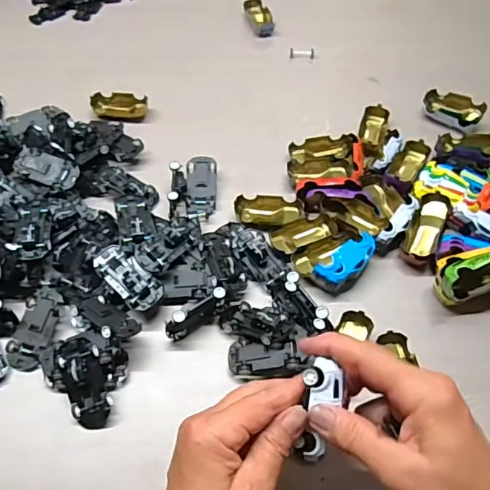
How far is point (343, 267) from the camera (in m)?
0.422
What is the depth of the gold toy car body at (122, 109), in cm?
55.8
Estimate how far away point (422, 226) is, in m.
0.439
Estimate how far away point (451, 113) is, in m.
0.535
